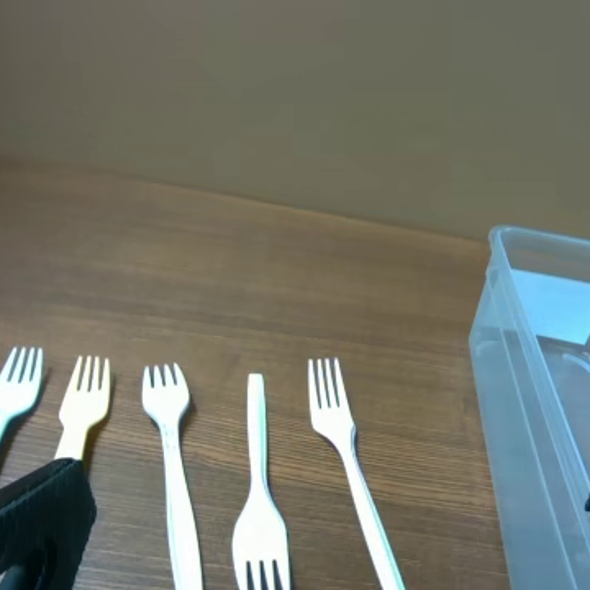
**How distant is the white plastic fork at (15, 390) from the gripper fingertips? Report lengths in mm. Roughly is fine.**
Around 298 millimetres

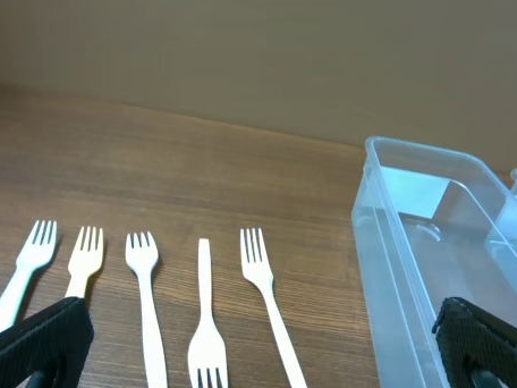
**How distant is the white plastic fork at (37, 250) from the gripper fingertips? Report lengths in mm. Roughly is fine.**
Around 299 millimetres

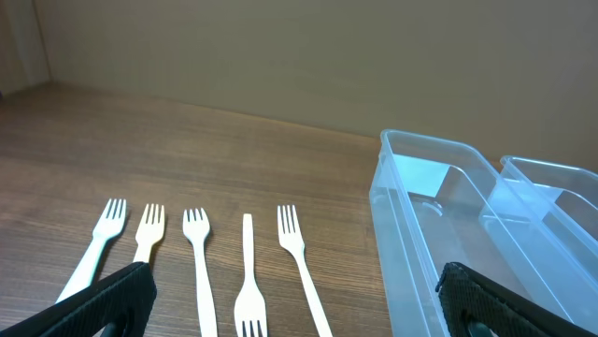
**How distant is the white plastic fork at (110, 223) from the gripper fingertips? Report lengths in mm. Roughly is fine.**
Around 298 millimetres

